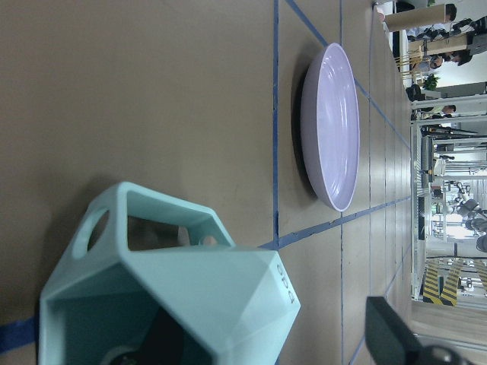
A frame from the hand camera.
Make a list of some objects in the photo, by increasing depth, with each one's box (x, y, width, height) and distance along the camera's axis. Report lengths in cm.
light green plastic container: [39, 182, 261, 183], 12.8 cm
light purple plate: [301, 43, 59, 168], 45.8 cm

